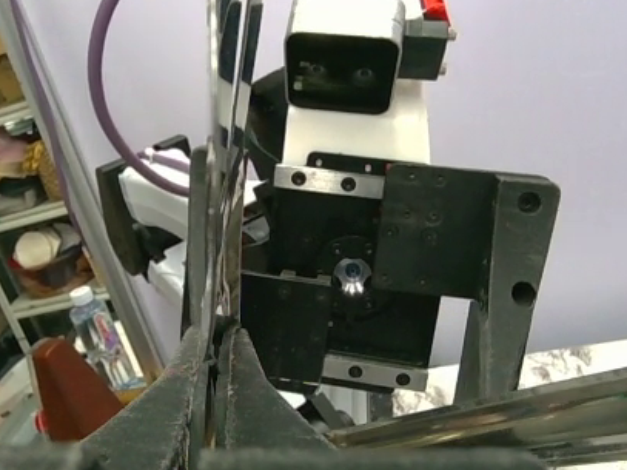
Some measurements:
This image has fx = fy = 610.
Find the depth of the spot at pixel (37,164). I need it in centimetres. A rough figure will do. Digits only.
234
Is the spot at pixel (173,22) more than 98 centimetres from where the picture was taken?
Nope
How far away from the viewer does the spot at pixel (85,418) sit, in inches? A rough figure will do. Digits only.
27
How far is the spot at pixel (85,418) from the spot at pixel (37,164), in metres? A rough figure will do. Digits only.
1.93
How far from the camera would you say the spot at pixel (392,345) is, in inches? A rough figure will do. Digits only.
10
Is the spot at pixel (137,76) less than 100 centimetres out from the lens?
Yep
